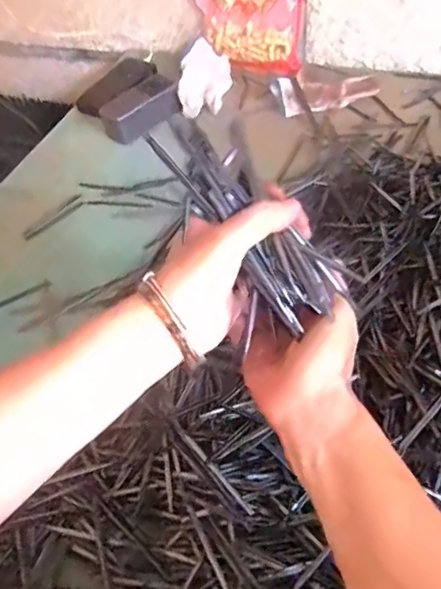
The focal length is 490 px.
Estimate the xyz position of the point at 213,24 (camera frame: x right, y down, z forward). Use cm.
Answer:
(-1.3, -48.3, 85.5)

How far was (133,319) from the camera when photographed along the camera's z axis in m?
0.286

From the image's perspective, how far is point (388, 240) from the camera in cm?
53.8

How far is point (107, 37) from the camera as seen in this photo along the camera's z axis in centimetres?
99.7

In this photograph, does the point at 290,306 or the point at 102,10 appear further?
the point at 102,10

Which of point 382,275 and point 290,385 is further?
point 382,275

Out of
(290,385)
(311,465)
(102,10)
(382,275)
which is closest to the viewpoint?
(311,465)

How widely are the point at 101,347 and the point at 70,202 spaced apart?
0.472 meters

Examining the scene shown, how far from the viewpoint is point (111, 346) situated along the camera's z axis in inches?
10.96

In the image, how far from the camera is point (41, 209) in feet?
2.246

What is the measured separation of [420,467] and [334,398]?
6.30 inches

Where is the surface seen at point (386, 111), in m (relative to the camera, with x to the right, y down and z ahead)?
(0.255, -0.281, 0.739)

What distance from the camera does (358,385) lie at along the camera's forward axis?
45.4 cm

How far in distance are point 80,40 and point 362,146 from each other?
670 millimetres

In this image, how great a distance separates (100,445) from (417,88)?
0.709 meters

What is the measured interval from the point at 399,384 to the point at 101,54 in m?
0.942

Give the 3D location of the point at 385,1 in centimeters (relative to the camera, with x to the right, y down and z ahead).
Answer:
(26.4, -47.0, 76.2)

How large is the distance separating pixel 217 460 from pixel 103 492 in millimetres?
104

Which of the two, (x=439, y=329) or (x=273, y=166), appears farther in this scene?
(x=273, y=166)

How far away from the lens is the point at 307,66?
0.840m

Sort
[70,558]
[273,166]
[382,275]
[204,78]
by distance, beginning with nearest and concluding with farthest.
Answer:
[70,558]
[382,275]
[273,166]
[204,78]

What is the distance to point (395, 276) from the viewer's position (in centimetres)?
51.3

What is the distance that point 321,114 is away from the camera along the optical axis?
75.7 cm
